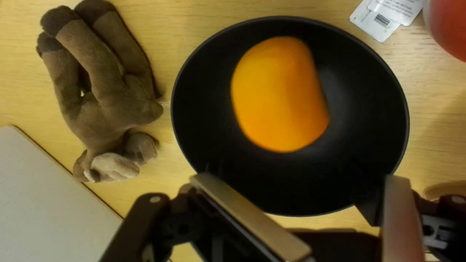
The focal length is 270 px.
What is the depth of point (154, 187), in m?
0.388
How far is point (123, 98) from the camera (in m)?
0.249
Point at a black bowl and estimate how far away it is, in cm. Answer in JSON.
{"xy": [367, 145], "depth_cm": 21.2}
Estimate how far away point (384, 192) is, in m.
0.118
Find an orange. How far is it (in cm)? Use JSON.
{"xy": [280, 95], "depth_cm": 15.9}
